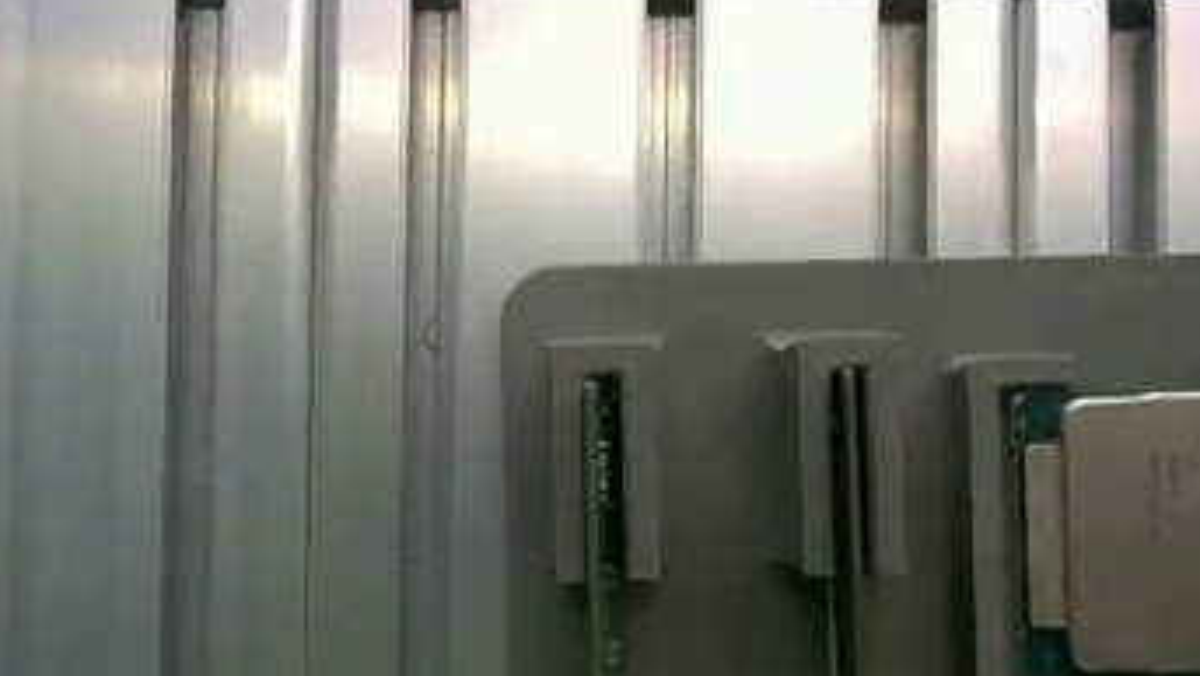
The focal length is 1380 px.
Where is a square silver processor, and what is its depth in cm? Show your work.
Location: (1173, 502)
Opposite edges: (1172, 392), (1185, 672)
Span in pixels = √((1185 − 1172)² + (672 − 392)²) = 280 px
Real span ≈ 4.3 cm
Distance = focal length × real span ÷ span in pixels = 1380 × 4.3 ÷ 280 = 21.2 cm
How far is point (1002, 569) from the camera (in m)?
0.21
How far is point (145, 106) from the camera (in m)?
0.23
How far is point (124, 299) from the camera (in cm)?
22.9
